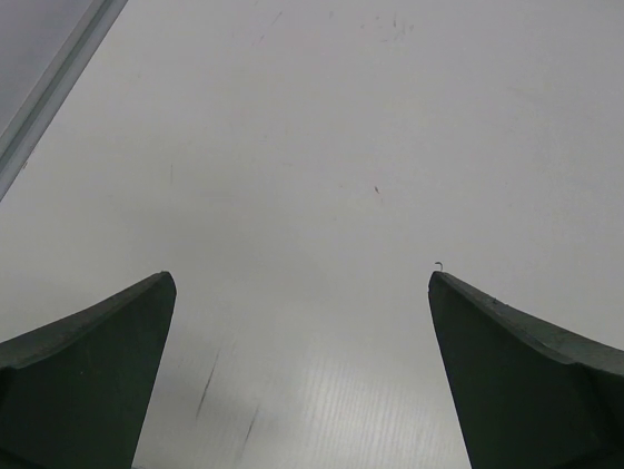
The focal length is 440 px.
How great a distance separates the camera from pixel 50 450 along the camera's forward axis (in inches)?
3.04

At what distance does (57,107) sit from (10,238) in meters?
0.137

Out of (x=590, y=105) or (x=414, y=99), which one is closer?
(x=414, y=99)

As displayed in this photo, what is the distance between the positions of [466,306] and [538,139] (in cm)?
42.3

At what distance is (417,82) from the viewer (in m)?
0.469

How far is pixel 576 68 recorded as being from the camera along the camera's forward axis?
0.517 m

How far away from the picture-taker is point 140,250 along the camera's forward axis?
360 millimetres

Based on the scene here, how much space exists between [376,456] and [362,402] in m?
0.040

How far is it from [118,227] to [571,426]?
361mm

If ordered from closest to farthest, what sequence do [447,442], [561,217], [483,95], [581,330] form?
[447,442], [581,330], [561,217], [483,95]

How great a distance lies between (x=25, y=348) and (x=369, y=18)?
1.646ft

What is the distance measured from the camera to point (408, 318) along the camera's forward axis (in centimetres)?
37.7

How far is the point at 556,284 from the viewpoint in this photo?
41.2 centimetres

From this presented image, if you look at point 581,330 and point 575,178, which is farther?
point 575,178

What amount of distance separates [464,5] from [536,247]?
30.8cm

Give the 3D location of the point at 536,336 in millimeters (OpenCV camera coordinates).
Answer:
(45, 21, 89)

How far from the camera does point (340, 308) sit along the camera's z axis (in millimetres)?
370

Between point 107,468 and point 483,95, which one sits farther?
point 483,95

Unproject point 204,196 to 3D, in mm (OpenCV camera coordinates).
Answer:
(-98, -33, 385)

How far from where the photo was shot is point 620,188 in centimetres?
46.4

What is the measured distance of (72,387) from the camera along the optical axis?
85mm

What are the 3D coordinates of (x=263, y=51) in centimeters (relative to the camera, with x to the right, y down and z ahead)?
(-5.3, -18.9, 45.1)

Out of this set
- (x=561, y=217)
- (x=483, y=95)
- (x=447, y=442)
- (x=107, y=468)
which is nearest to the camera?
(x=107, y=468)
